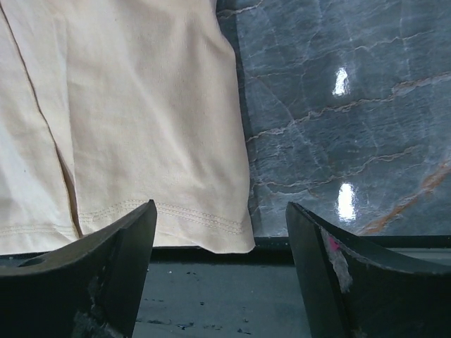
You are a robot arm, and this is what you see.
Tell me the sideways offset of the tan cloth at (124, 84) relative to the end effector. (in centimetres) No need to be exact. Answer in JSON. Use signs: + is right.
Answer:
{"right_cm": -6}
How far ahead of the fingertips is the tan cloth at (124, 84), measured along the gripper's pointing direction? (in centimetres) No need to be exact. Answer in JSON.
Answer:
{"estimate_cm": 7}
